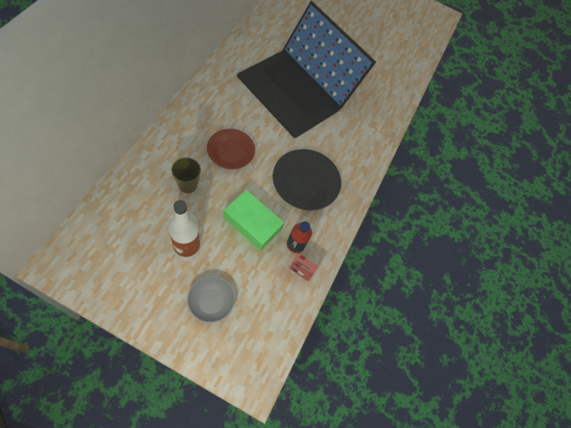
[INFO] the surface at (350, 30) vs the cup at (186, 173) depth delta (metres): 0.4
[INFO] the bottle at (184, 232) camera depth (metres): 1.0
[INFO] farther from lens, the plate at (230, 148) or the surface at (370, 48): surface at (370, 48)
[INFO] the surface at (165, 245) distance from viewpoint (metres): 1.2
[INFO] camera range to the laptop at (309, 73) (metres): 1.6
